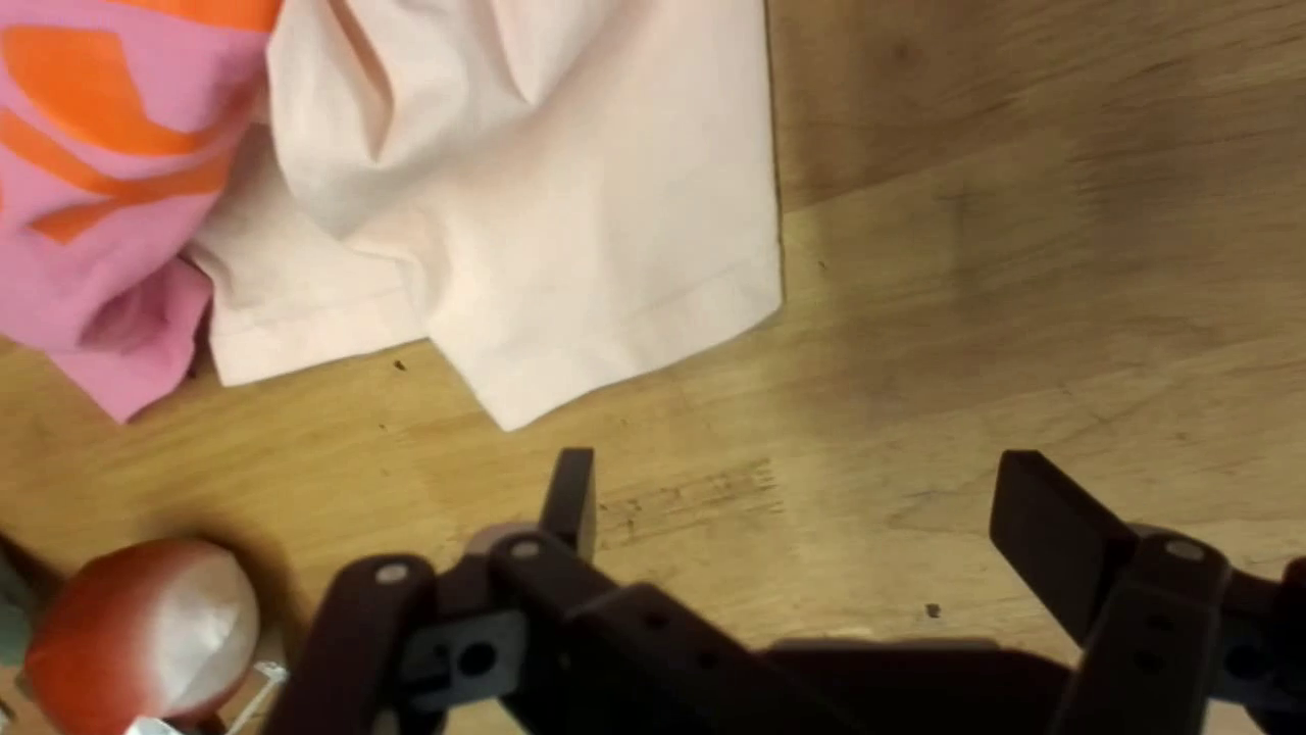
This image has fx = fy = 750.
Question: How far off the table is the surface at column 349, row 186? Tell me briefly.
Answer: Its height is 6.6 centimetres.

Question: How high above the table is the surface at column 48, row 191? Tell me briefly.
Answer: It's 7.0 centimetres up.

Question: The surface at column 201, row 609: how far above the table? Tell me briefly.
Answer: Its height is 4.0 centimetres.

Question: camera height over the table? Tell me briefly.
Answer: It's 23.7 centimetres up.

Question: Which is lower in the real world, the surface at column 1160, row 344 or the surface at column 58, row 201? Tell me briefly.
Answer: It's the surface at column 1160, row 344.

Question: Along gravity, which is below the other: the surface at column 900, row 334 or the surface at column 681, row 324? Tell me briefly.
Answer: It's the surface at column 900, row 334.

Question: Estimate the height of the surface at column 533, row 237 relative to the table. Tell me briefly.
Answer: Its height is 1.5 centimetres.

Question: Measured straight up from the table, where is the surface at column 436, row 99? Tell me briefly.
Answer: Its height is 6.2 centimetres.

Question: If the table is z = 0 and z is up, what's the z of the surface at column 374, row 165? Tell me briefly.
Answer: Its height is 6.9 centimetres.

